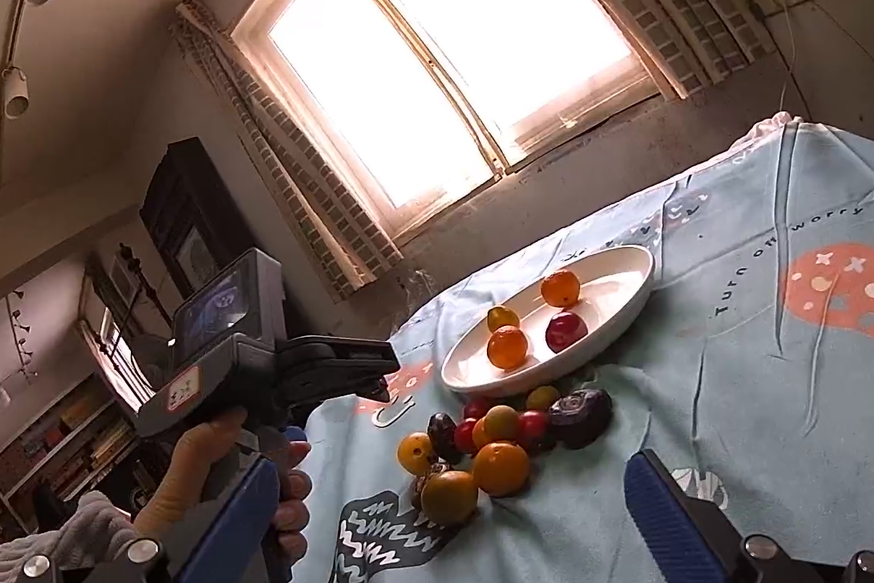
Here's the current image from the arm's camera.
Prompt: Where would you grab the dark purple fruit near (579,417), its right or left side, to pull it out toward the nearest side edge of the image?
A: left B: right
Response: B: right

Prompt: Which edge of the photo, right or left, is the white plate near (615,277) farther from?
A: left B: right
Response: A: left

